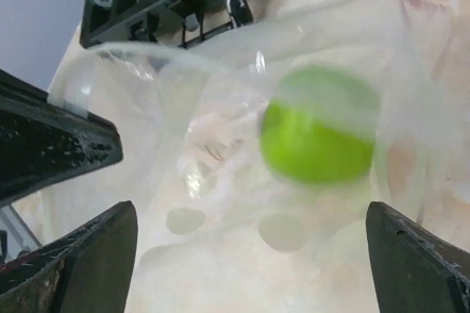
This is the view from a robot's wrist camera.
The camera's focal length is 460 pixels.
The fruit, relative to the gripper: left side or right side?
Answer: right
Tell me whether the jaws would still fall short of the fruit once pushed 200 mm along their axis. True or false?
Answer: false
